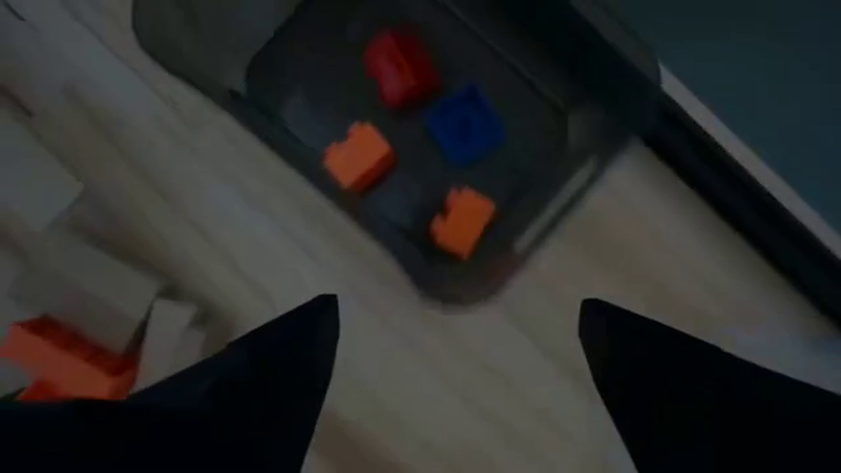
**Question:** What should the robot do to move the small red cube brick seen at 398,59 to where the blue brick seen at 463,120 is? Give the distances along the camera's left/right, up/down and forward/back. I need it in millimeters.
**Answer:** 34 mm right / 29 mm down / 8 mm forward

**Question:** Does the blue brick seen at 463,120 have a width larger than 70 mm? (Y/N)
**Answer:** N

